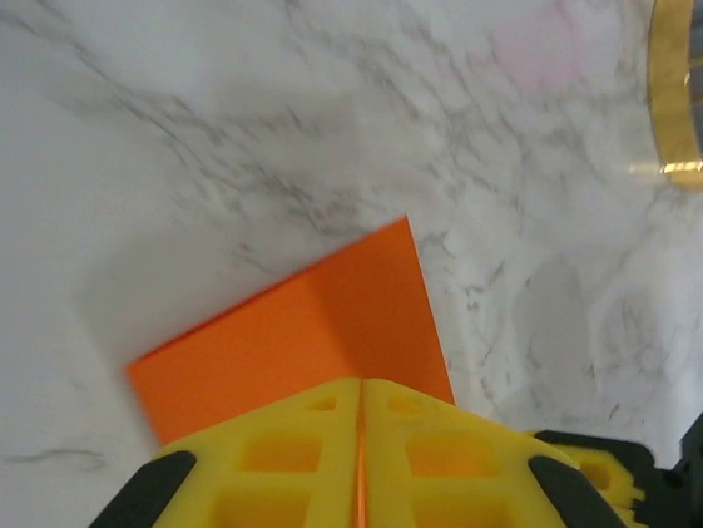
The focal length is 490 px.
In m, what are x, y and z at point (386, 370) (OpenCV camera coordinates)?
(0.012, 0.035, 0.164)

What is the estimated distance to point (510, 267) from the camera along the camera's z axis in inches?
8.21

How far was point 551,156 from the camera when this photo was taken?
0.735 feet

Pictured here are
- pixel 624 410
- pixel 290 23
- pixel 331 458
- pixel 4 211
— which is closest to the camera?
pixel 331 458

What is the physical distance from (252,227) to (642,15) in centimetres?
27.8

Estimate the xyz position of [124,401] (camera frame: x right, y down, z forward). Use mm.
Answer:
(-52, 32, 114)

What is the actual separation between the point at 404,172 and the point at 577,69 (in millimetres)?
131

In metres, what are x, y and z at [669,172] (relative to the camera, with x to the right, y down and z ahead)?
(0.207, -0.060, 0.312)

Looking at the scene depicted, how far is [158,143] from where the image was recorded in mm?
114

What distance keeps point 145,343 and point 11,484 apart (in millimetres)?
37

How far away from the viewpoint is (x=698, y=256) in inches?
14.40

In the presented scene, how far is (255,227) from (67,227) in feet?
0.14

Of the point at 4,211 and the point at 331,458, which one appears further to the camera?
the point at 4,211

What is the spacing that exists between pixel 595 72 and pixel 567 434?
0.592 feet

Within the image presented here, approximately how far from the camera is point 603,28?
0.25m

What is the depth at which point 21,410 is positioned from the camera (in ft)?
0.33

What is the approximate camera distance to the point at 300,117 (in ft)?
0.45

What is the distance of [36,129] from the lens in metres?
0.10

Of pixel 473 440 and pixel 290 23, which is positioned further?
pixel 290 23

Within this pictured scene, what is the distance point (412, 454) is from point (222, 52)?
0.10 metres

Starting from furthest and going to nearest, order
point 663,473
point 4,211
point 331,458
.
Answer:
point 663,473
point 4,211
point 331,458

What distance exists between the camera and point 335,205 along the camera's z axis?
0.15 metres

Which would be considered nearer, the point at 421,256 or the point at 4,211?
the point at 4,211
